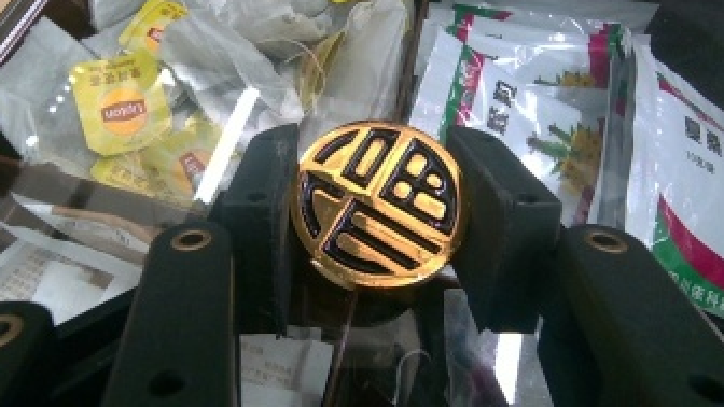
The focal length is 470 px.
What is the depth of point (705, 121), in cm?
13.8
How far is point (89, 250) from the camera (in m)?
0.12
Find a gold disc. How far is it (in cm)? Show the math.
Pixel: (380, 205)
Edge pixels: (379, 123), (379, 287)
Apparent size = 287 - 123 = 164 px
Real size ≈ 3.3 cm
Distance = focal length * real size / apparent size = 470 * 3.3 / 164 = 9.5 cm
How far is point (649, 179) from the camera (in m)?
0.12
